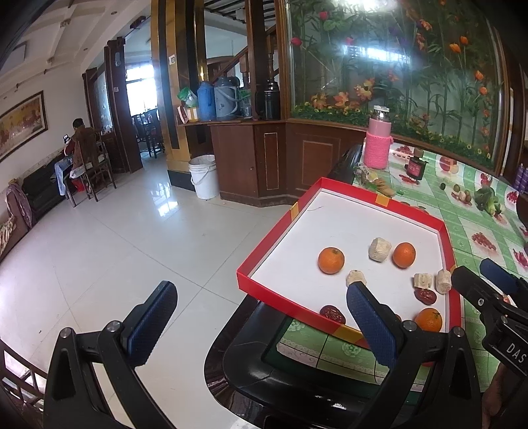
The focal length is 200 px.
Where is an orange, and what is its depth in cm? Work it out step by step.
Position in the image: (330, 261)
Edge pixels: (331, 247), (331, 274)
Apparent span = 274 - 247 = 27 px
Real span ≈ 3.0 cm
Depth = focal length * real span / apparent span = 200 * 3.0 / 27 = 22.2 cm
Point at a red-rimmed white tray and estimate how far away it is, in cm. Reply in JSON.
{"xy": [343, 216], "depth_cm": 30.9}
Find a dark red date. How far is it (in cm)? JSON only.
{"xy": [330, 312], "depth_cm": 16.7}
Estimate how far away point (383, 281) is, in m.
0.206
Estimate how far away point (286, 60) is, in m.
1.095
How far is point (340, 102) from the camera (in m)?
1.135
